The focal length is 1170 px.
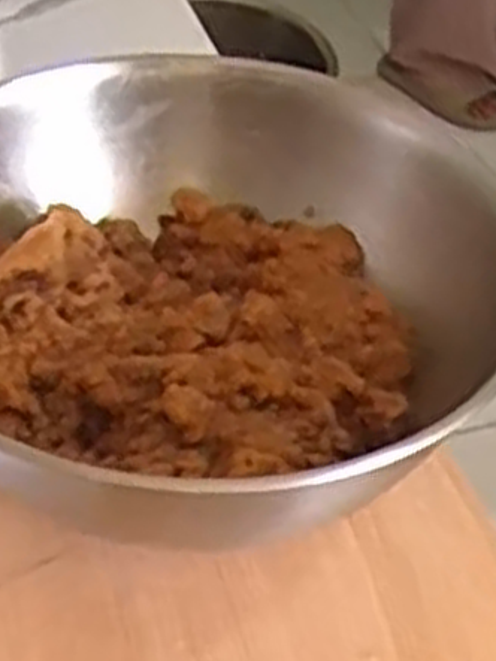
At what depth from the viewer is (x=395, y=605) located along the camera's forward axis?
0.389m

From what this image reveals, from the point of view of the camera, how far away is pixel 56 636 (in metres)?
0.371

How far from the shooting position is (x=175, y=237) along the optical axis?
472 mm

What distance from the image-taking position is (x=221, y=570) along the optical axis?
1.267 ft

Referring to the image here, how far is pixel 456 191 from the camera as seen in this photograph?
39.6 centimetres

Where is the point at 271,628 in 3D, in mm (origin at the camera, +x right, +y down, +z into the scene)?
(8, 98, 376)

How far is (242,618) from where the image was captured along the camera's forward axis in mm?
378

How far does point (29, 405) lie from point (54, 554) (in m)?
0.052

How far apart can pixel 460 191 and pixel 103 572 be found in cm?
17.2

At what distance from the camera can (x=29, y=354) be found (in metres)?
0.401

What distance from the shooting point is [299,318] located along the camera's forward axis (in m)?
0.432

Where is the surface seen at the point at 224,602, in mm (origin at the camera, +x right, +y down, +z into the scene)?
(-7, 90, 380)

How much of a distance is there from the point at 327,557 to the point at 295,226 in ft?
0.473

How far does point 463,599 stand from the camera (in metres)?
0.400

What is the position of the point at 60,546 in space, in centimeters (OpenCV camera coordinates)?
(-6.4, 7.4, 39.4)
